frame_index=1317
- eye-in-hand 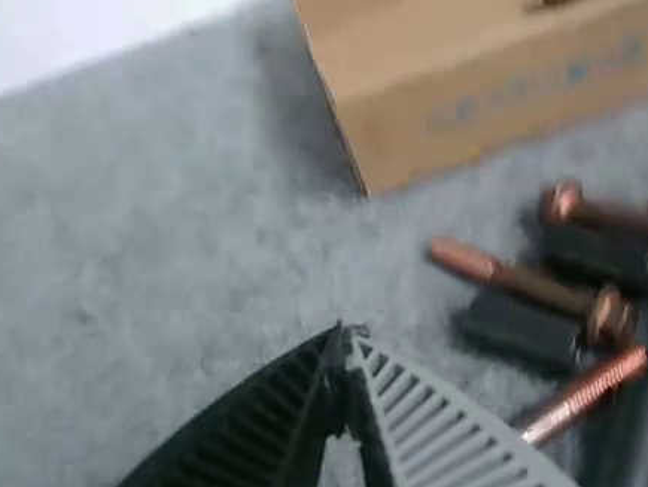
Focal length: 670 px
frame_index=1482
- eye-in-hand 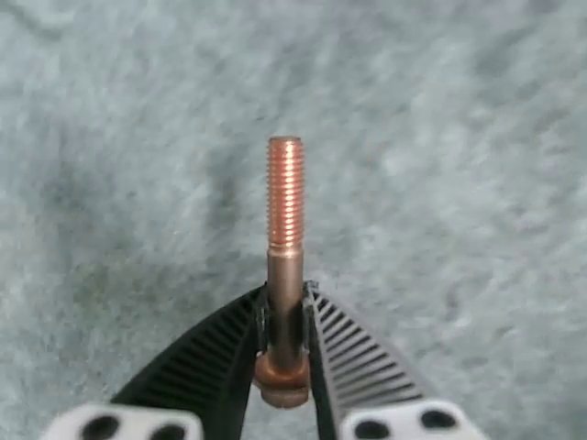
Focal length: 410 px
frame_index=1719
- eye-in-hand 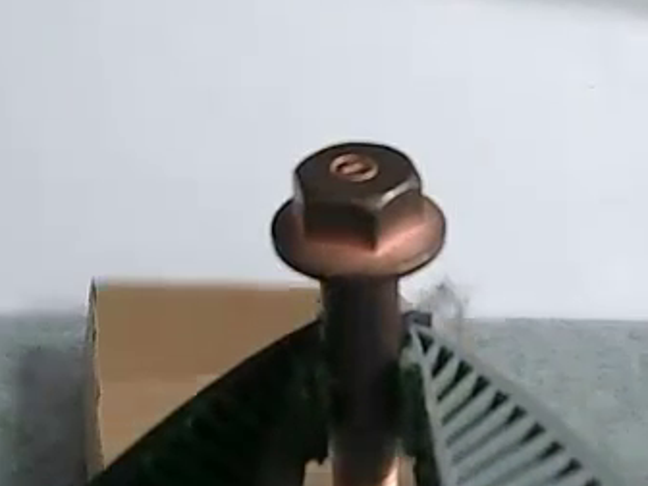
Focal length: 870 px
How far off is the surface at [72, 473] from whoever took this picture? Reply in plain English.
Close to 36.3 cm.
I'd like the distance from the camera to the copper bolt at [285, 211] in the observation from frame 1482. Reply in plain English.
11.3 cm from the camera.
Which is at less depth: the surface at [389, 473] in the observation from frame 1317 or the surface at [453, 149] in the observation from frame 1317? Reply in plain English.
The closer one is the surface at [389, 473] in the observation from frame 1317.
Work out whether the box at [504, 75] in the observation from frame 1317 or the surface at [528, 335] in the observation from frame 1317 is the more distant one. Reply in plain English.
The box at [504, 75] in the observation from frame 1317 sits farther back.
